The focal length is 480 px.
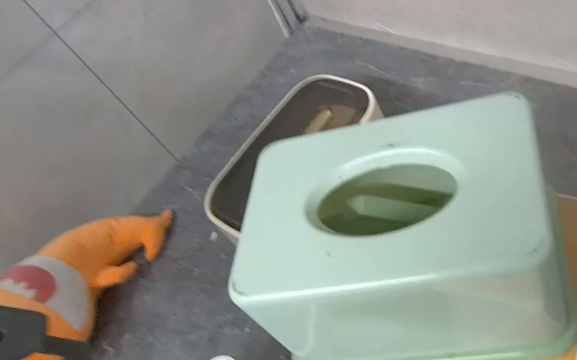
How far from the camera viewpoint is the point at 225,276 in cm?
55.3

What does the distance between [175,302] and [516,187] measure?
1.399 ft

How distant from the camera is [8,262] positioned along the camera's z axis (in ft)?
2.290

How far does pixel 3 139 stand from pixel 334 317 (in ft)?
1.732

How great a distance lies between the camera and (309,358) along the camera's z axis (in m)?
0.308

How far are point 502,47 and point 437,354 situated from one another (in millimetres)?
414

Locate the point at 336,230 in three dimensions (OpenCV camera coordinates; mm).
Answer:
(30, 29, 298)

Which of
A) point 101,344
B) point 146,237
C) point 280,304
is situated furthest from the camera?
point 146,237

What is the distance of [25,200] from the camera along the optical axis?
690mm

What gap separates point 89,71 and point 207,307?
326 millimetres

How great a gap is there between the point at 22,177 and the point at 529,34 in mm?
615

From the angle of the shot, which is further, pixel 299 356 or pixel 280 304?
pixel 299 356

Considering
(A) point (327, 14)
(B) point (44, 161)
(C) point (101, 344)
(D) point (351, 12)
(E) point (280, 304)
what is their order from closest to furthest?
(E) point (280, 304), (C) point (101, 344), (B) point (44, 161), (D) point (351, 12), (A) point (327, 14)

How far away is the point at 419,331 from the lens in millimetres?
257

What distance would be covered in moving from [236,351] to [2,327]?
0.261 metres

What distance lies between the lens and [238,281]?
277 millimetres

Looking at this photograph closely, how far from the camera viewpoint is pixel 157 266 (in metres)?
0.611

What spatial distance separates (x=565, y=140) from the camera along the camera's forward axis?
1.435 feet

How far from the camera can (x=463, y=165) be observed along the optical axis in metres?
0.245

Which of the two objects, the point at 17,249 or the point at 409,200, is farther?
the point at 17,249

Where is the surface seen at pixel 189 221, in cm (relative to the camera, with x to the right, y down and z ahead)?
(-10.7, 4.7, 63.0)

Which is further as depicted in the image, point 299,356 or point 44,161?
point 44,161

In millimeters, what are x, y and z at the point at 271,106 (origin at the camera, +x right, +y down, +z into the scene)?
(-15, -92, 691)
